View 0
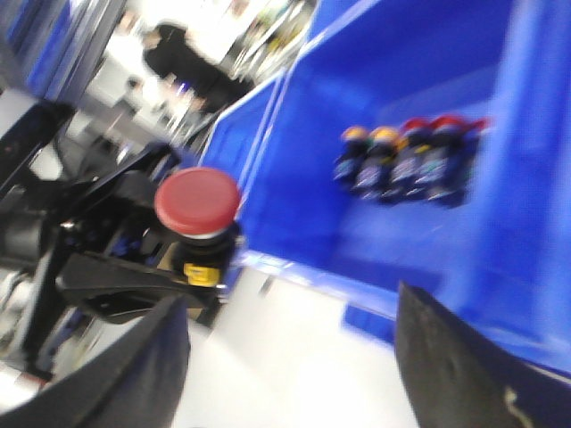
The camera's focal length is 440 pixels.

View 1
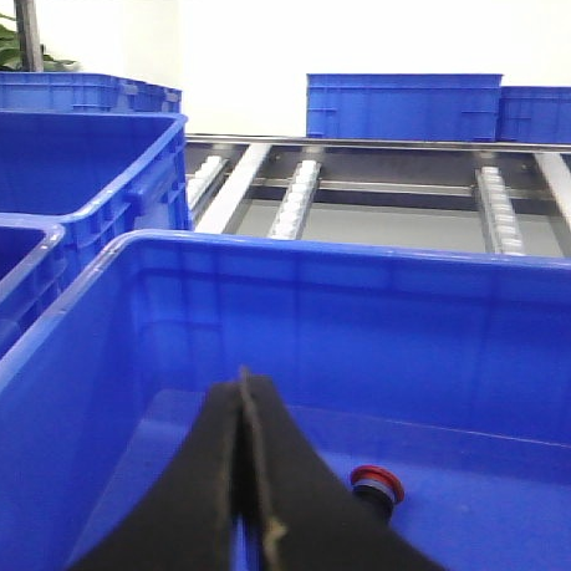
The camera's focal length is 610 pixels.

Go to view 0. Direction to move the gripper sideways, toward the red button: left.
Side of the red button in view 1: right.
